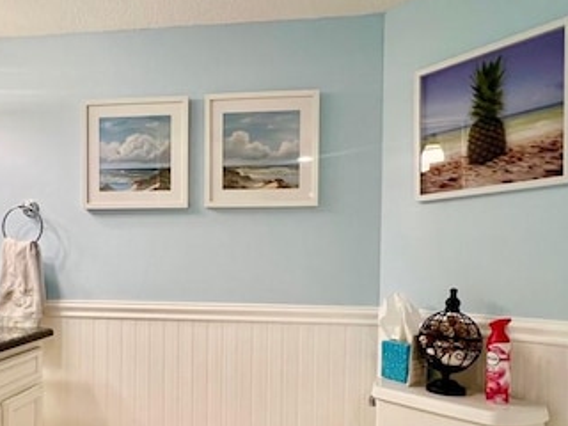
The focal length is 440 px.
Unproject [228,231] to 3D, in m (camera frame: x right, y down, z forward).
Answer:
(-0.26, 0.09, 1.89)

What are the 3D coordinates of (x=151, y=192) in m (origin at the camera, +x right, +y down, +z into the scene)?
(-0.59, -0.08, 1.87)

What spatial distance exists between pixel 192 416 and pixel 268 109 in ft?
4.42

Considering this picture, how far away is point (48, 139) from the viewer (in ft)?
6.15

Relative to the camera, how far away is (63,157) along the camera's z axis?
1871 mm

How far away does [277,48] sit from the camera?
6.61ft

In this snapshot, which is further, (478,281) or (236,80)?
(236,80)

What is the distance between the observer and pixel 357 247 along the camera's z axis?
6.32 ft

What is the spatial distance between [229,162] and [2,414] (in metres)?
1.30

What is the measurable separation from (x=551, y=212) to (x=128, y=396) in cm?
168

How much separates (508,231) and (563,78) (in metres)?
0.46

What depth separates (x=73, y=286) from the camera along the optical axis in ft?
5.90

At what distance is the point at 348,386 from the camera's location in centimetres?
181

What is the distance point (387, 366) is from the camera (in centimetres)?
160

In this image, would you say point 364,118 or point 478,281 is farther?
point 364,118

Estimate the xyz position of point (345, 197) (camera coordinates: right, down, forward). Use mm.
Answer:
(226, -40, 1946)

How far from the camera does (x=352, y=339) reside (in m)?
1.85

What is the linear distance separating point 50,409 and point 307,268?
1302 millimetres

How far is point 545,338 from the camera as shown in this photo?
1498 mm

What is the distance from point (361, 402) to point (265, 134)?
3.89ft
